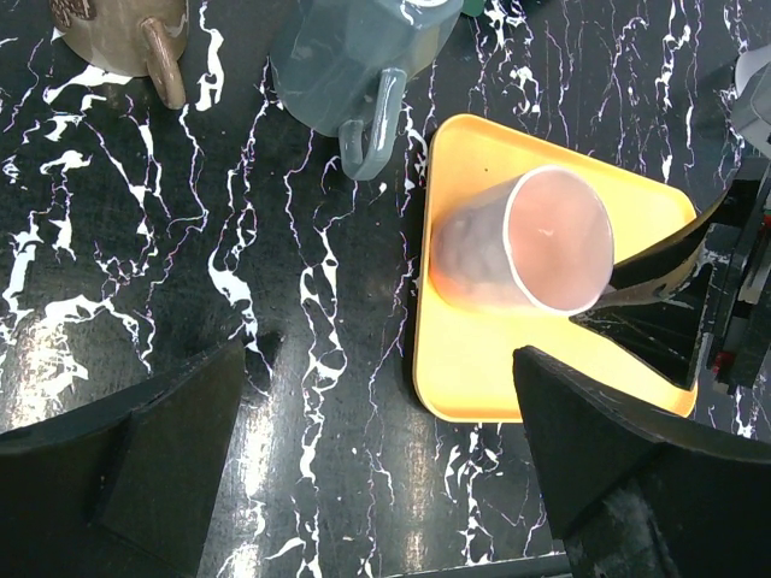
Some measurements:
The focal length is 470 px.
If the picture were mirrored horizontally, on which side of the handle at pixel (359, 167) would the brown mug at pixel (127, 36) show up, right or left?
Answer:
Right.
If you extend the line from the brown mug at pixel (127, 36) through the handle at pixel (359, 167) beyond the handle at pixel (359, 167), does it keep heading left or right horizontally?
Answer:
Right.
